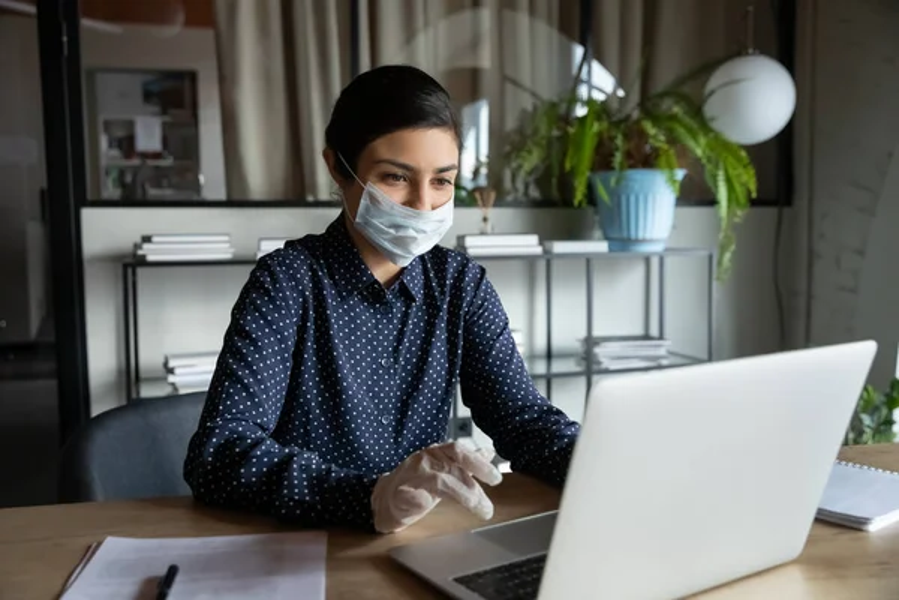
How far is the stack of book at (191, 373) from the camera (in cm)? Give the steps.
Edge pixels: (163, 366), (215, 366)
Actual size ~ 14.6 cm
Size in pixels = 215 - 163 = 52 px
Focal length ~ 870 px
Depth = focal length * actual size / size in pixels = 870 * 14.6 / 52 = 244.3 cm
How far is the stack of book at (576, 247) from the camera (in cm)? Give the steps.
Edge pixels: (544, 247), (608, 246)
Actual size ~ 19.7 cm
Size in pixels = sqrt((608 - 544)**2 + (247 - 246)**2) = 64 px
Depth = focal length * actual size / size in pixels = 870 * 19.7 / 64 = 267.8 cm
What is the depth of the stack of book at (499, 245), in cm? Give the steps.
Edge pixels: (457, 245), (541, 245)
Actual size ~ 25.2 cm
Size in pixels = 541 - 457 = 84 px
Depth = focal length * actual size / size in pixels = 870 * 25.2 / 84 = 261.0 cm
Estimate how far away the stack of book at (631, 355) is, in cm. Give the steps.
Edge pixels: (581, 357), (671, 355)
Actual size ~ 28.9 cm
Size in pixels = sqrt((671 - 581)**2 + (357 - 355)**2) = 90 px
Depth = focal length * actual size / size in pixels = 870 * 28.9 / 90 = 279.4 cm
